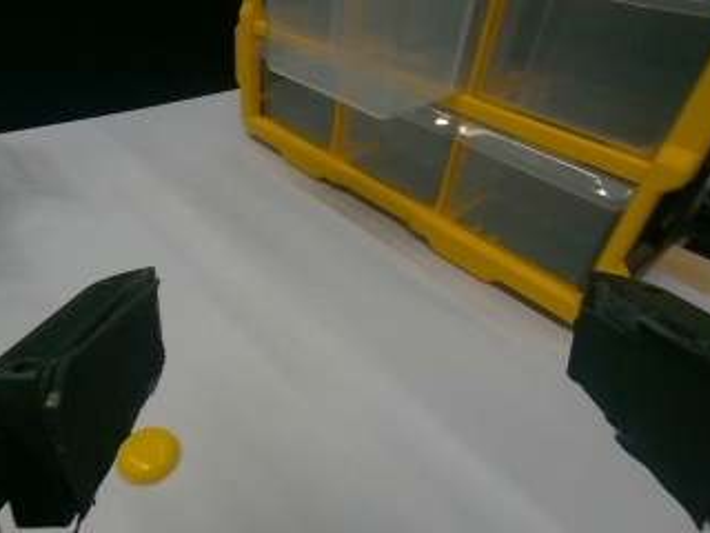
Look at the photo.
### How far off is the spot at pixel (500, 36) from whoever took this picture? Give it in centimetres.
30.4 cm

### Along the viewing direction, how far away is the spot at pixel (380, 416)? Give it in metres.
0.263 m

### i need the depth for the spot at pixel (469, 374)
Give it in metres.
0.294 m

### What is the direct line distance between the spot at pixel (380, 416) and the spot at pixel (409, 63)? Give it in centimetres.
20.7 cm

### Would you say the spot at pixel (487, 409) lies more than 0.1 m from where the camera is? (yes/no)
Yes

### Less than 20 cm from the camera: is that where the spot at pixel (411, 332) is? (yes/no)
No

